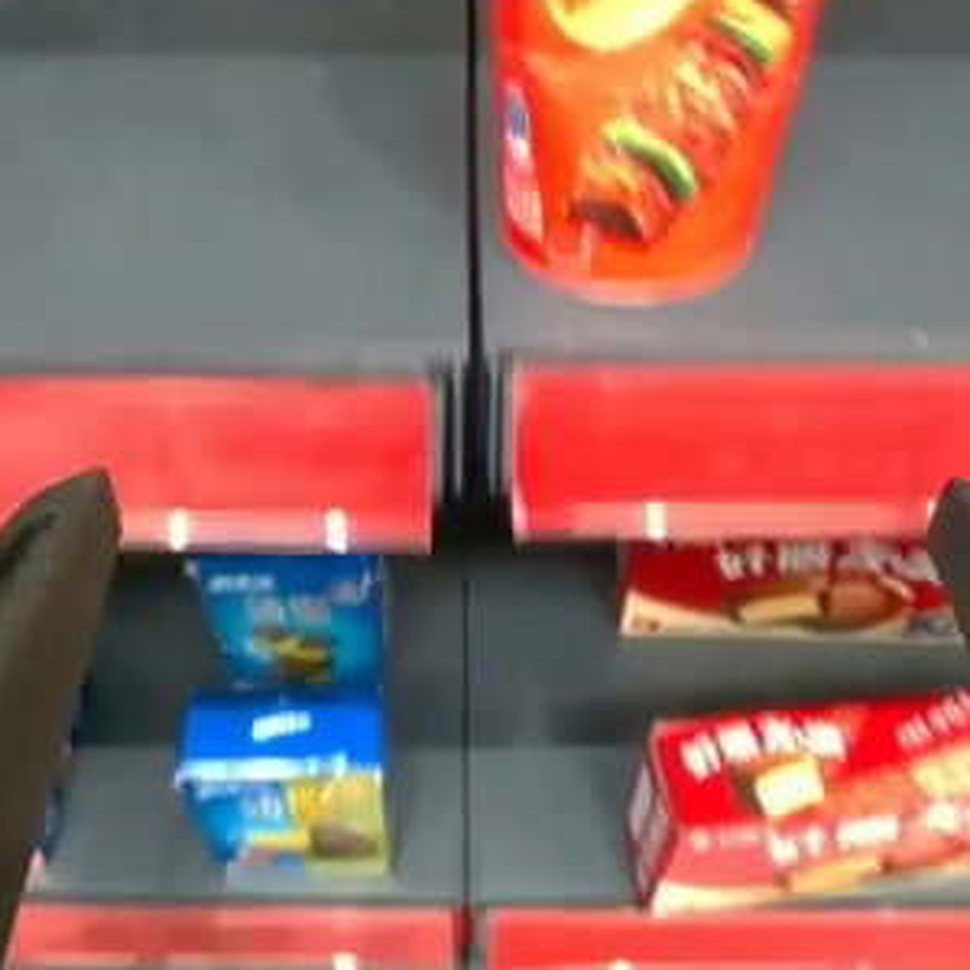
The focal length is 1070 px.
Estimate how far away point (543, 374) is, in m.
0.26
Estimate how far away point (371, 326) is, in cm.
26.6
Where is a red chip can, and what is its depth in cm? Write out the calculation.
Pixel: (650, 105)
Opposite edges: (501, 131), (783, 131)
Apparent size = 783 - 501 = 282 px
Real size ≈ 6.5 cm
Distance = focal length · real size / apparent size = 1070 · 6.5 / 282 = 24.7 cm
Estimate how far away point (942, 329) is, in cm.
26.2
